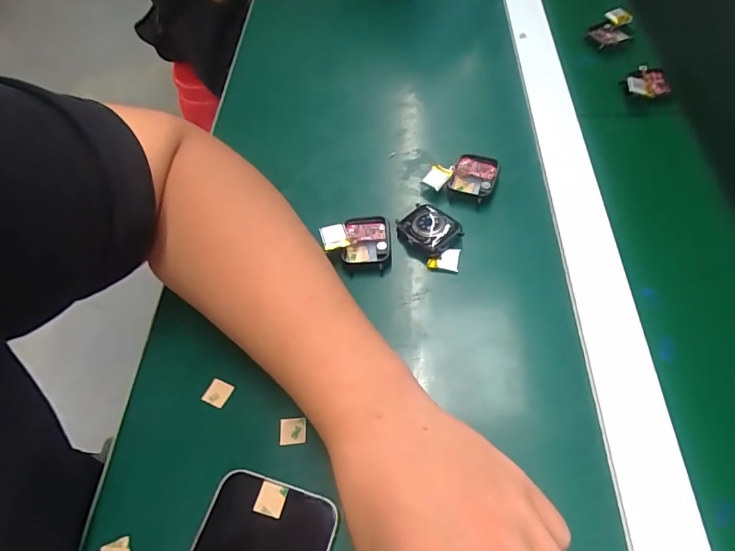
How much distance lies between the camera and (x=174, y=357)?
30.8 centimetres

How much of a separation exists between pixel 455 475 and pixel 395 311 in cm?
13.6

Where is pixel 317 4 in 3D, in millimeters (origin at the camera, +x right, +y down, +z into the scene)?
(-60, -333, 551)

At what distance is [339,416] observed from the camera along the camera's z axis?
222 millimetres

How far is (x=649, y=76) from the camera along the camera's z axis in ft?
1.30

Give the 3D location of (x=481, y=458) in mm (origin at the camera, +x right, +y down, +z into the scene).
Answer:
(54, 86, 204)

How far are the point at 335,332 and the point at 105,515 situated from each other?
0.17 meters

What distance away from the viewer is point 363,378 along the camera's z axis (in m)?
0.23

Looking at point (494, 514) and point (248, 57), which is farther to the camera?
point (248, 57)

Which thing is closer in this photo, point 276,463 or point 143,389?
point 276,463

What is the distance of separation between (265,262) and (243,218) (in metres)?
0.04

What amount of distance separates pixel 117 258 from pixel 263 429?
13.5 cm

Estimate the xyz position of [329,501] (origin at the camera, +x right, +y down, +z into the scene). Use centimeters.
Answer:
(-2.0, 12.4, 24.3)

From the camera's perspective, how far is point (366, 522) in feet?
0.63

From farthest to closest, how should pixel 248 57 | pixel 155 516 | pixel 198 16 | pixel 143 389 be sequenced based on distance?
pixel 198 16, pixel 248 57, pixel 143 389, pixel 155 516

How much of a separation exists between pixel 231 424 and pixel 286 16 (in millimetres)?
526

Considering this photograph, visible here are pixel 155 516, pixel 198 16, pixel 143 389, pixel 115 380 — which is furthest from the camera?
pixel 198 16

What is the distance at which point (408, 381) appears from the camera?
234mm

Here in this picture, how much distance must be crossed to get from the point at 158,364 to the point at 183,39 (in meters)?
0.86

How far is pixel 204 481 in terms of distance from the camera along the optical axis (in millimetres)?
266

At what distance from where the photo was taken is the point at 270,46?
0.64 meters

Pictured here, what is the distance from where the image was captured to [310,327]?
241 millimetres

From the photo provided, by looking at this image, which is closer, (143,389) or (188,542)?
(188,542)
